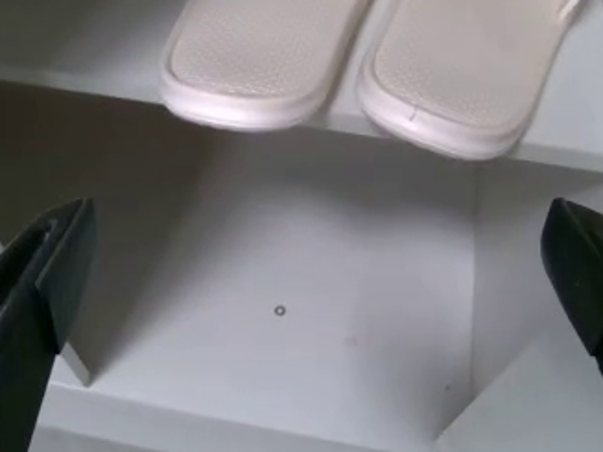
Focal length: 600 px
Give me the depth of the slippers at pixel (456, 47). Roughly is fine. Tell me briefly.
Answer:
Somewhere near 249 mm.
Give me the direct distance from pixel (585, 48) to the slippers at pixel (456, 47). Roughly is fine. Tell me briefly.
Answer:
My estimate is 61 mm.
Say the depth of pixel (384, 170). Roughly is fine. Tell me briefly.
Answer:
Approximately 517 mm.
